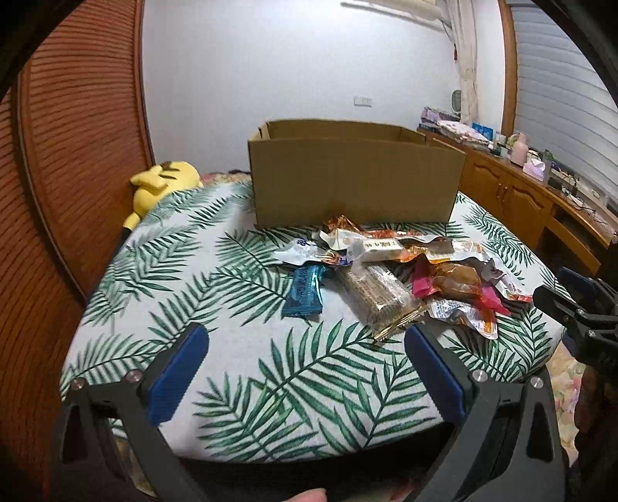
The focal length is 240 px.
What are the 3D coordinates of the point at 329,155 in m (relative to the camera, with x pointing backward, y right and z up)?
(-0.263, 0.025, 0.119)

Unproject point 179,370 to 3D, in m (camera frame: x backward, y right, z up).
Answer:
(-0.076, -0.051, -0.045)

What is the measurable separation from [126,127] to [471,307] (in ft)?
3.939

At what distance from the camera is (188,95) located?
145.0cm

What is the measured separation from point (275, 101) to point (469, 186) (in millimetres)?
1658

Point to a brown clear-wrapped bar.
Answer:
(376, 295)

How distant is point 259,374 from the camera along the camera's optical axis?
16.1cm

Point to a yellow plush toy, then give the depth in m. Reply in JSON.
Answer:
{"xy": [162, 181], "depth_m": 0.786}

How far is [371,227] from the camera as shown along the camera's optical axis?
0.328 m

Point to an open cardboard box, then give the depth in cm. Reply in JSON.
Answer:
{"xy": [355, 185], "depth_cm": 29.2}

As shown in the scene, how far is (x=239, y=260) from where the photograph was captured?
0.878ft

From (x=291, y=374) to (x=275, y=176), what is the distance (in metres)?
0.220

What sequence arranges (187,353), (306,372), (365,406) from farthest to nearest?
1. (306,372)
2. (365,406)
3. (187,353)

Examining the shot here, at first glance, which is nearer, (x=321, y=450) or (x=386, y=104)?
(x=321, y=450)

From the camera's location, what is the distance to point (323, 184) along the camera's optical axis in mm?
287

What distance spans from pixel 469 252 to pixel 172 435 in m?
0.333

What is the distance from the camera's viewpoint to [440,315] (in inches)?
7.29

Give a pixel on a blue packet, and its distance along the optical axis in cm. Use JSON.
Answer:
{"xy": [304, 291], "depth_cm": 21.2}

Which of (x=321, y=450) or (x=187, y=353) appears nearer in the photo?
(x=187, y=353)

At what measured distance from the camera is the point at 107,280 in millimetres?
231

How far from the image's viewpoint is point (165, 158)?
1747 mm

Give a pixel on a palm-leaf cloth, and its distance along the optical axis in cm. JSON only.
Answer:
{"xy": [240, 370], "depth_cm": 16.2}
